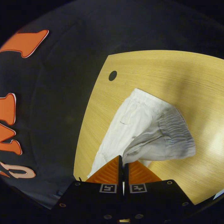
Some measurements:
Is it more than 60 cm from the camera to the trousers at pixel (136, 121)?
No.
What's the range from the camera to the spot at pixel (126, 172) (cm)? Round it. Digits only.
9
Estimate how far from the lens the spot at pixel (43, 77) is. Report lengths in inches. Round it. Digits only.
15
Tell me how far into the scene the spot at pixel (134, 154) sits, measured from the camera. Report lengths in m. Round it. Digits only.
0.13
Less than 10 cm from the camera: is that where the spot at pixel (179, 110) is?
No.
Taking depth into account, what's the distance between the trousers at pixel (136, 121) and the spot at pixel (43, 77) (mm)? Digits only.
472
